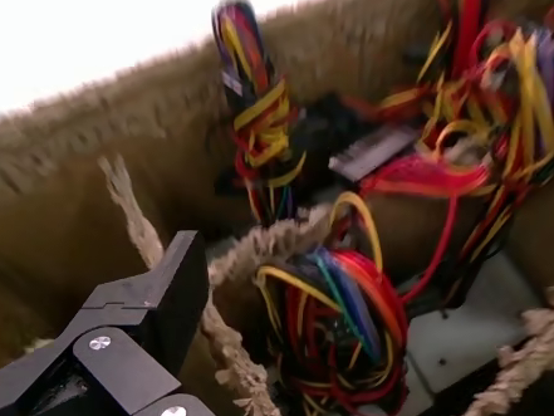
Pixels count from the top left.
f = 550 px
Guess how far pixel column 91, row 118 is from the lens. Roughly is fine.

25 cm.

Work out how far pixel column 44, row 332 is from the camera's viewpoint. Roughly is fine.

30 cm.

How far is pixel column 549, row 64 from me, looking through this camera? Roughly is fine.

19 cm.

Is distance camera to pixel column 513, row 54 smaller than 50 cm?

Yes.

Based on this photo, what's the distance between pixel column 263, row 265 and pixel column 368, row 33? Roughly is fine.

14 cm.

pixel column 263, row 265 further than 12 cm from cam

Yes.

